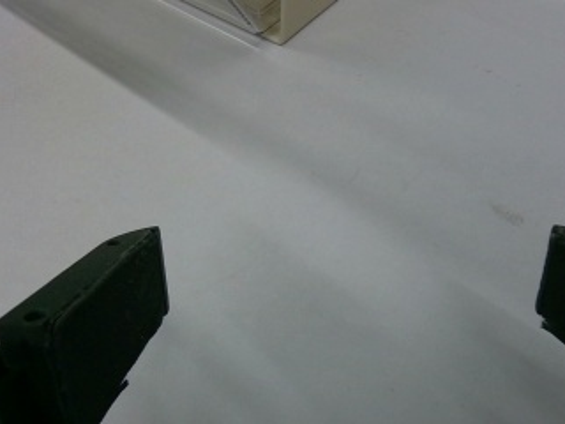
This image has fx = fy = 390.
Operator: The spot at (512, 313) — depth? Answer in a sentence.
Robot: The spot at (512, 313) has a depth from the camera of 10.9 cm.
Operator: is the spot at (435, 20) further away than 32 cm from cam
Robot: No
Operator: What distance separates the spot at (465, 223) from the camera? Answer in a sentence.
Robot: The distance between the lens and the spot at (465, 223) is 12.6 cm.
